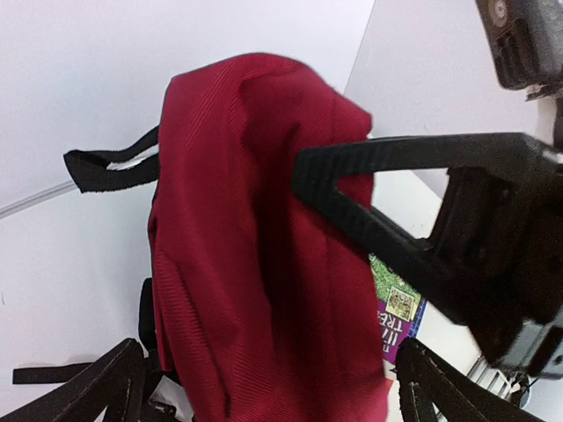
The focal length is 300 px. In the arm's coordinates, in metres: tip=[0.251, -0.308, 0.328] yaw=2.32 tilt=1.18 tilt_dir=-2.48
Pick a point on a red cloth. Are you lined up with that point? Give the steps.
Red cloth: pixel (266, 301)
Where the gripper would land if lowered vertically: (272, 360)
Gap right in the image: about -0.003 m
Gap up in the image: about 0.022 m
Image right, in the arm's axes = (cos(yaw), sin(yaw)) = (cos(2.32), sin(2.32)) = (-0.681, 0.732)
Image up, in the arm's axes = (-sin(yaw), cos(yaw)) = (-0.732, -0.681)
Move = gap right * image right + gap up * image up = -0.003 * (-0.681, 0.732) + 0.022 * (-0.732, -0.681) = (-0.014, -0.017) m
Target = tip + move = (0.251, -0.308) + (-0.014, -0.017) = (0.237, -0.325) m
Distance to move = sqrt((-0.014)^2 + (-0.017)^2) = 0.022 m
Lined up (within 0.02 m)? 0.022 >= 0.02, so no
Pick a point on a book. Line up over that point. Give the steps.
Book: pixel (401, 305)
Where the gripper would land if lowered vertically: (272, 360)
Gap right in the image: about 0.212 m
Gap up in the image: about 0.113 m
Image right, in the arm's axes = (cos(yaw), sin(yaw)) = (cos(2.32), sin(2.32)) = (-0.681, 0.732)
Image up, in the arm's axes = (-sin(yaw), cos(yaw)) = (-0.732, -0.681)
Move = gap right * image right + gap up * image up = 0.212 * (-0.681, 0.732) + 0.113 * (-0.732, -0.681) = (-0.227, 0.078) m
Target = tip + move = (0.251, -0.308) + (-0.227, 0.078) = (0.024, -0.230) m
Distance to move = sqrt((-0.227)^2 + 0.078^2) = 0.240 m
Lined up before the move (within 0.02 m)? 0.240 >= 0.02, so no
